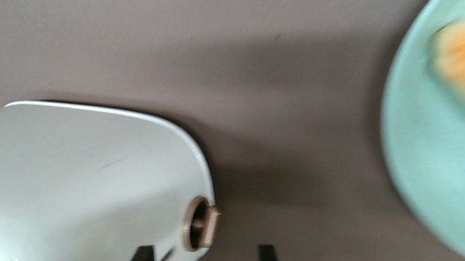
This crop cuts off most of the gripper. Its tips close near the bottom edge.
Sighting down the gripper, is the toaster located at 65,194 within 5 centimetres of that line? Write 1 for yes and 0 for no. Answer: 0
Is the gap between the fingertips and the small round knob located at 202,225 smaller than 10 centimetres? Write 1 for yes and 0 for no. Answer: 1
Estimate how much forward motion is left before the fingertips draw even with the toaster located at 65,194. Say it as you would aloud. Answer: Two centimetres
